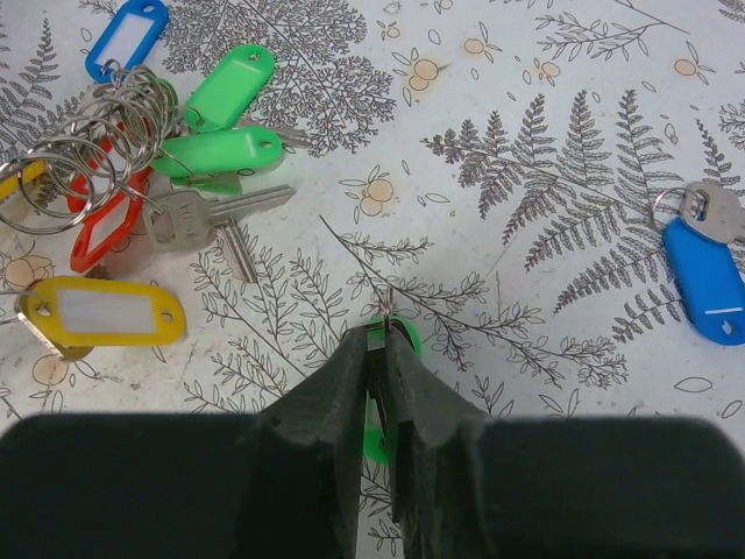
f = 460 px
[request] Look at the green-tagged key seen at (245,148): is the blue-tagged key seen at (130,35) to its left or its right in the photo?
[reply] left
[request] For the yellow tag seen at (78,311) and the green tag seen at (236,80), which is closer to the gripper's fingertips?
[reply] the yellow tag
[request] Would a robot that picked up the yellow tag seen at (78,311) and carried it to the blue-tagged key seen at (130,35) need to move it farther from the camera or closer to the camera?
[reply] farther
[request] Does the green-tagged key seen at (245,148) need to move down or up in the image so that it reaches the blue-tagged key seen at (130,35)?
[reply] up
